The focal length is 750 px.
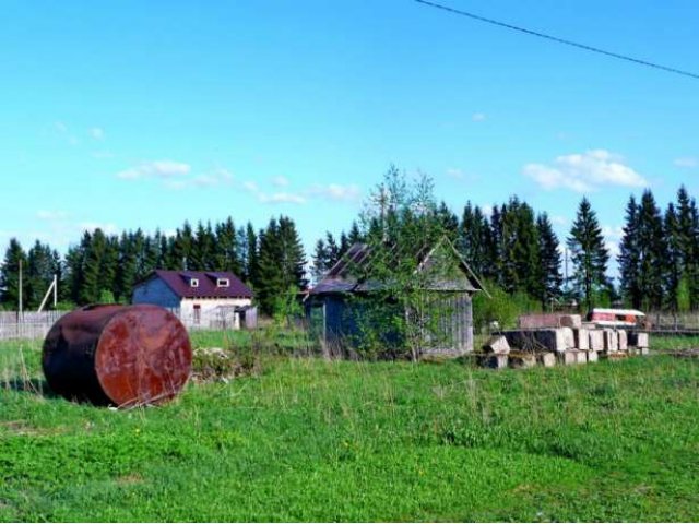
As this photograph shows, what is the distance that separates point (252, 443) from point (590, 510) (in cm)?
413

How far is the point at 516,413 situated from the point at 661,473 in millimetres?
3340

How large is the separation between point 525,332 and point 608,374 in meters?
5.39

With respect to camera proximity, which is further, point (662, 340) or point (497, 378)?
point (662, 340)

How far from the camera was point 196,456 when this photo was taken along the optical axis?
8141 mm

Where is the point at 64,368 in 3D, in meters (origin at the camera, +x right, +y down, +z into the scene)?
(-4.90, 1.83, 12.86)

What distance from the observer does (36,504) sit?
250 inches

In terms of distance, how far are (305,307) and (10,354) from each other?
20667mm

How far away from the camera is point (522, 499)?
21.7ft

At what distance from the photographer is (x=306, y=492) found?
21.7 feet

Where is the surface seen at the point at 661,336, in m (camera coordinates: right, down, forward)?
(15.17, 3.64, 36.34)

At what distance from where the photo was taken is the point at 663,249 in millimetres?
71812

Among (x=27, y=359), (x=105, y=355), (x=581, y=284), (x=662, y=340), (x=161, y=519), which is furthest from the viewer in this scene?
(x=581, y=284)

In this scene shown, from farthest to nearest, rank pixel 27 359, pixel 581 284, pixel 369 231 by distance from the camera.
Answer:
pixel 581 284, pixel 369 231, pixel 27 359

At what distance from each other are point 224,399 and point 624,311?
40.9 metres

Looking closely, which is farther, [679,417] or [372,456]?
[679,417]

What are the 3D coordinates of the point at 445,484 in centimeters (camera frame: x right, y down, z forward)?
(89, 207, 695)

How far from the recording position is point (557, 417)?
10516mm

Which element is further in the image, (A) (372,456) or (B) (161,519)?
(A) (372,456)

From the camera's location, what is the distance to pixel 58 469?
7453 millimetres

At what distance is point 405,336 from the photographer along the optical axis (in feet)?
77.8

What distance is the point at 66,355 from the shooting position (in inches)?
507

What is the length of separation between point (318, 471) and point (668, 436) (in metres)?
4.68
